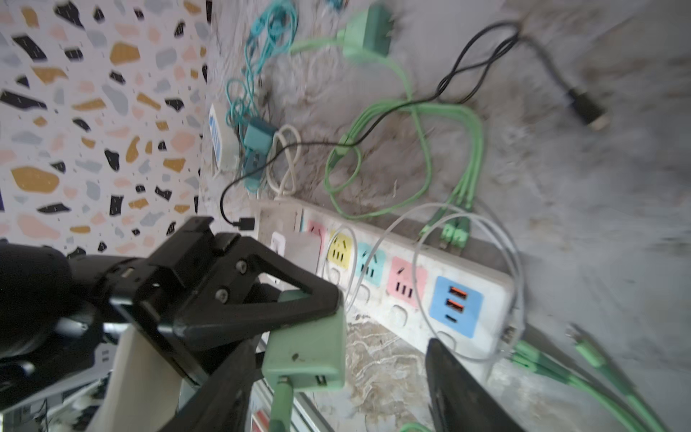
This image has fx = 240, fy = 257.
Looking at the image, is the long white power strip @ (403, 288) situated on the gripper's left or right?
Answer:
Right.
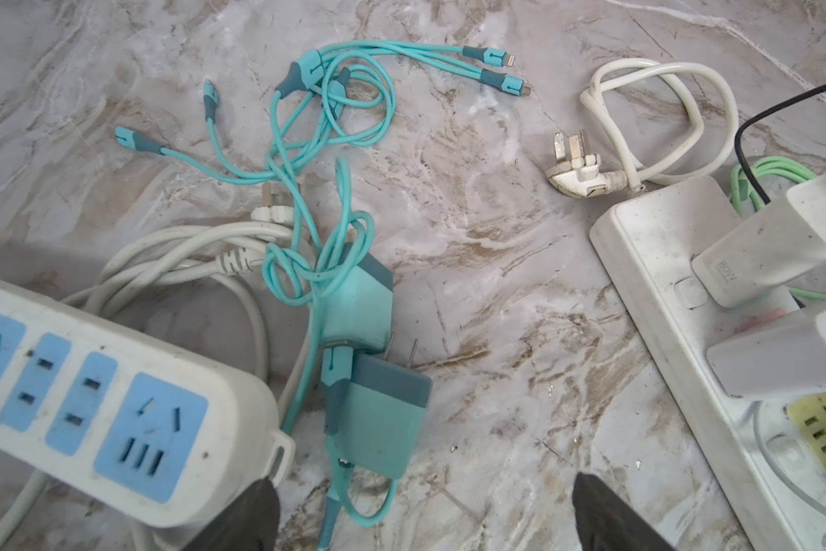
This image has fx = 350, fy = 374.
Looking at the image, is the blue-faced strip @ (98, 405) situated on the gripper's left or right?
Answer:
Left.
